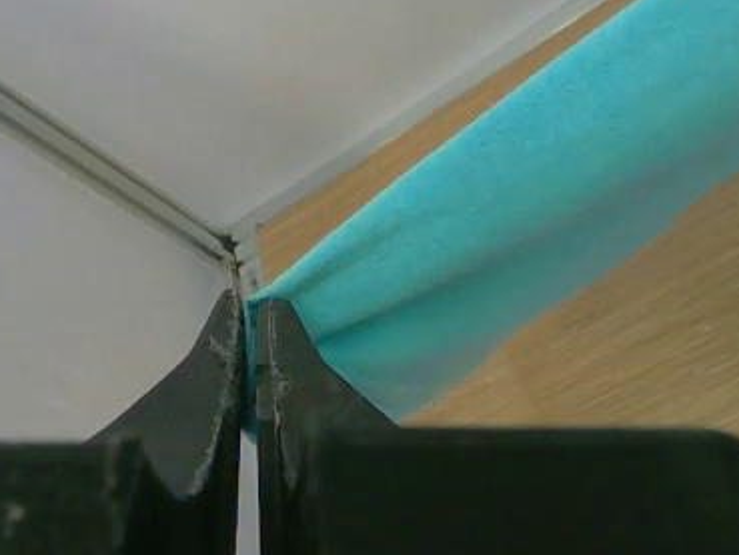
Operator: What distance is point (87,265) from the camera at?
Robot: About 69.0cm
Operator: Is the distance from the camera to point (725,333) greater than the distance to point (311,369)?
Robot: Yes
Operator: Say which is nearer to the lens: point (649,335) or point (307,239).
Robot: Point (649,335)
